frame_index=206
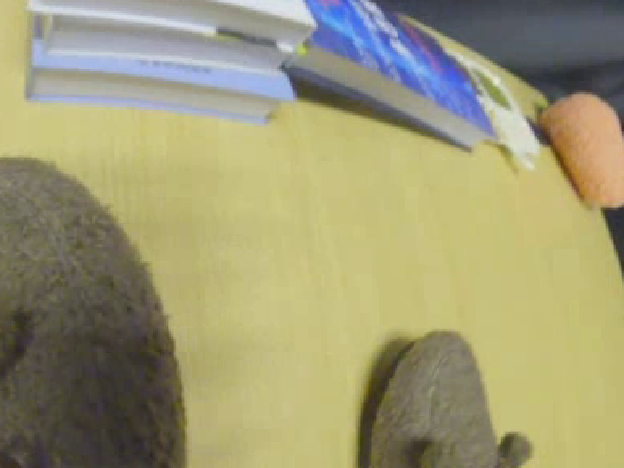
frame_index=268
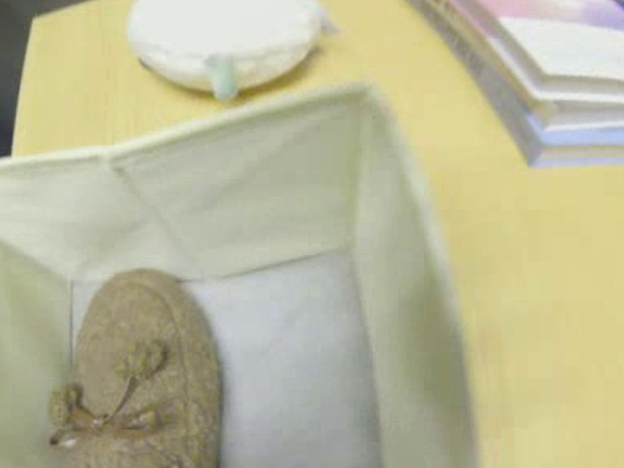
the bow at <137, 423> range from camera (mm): 236
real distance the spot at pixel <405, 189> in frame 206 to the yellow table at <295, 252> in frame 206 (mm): 143
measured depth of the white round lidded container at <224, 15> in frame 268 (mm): 341
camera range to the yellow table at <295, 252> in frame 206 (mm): 324
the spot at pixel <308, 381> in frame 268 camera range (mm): 291
